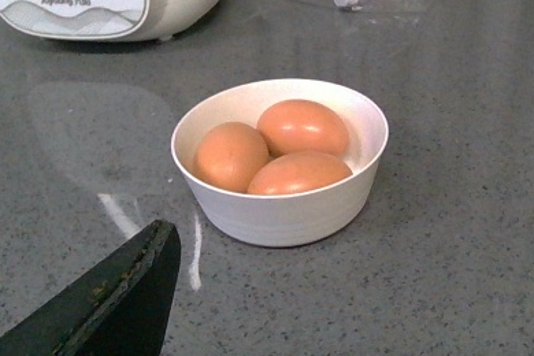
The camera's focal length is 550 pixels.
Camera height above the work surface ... 208mm
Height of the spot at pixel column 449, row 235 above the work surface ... 0mm
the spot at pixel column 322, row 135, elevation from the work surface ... 35mm
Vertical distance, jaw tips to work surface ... 138mm
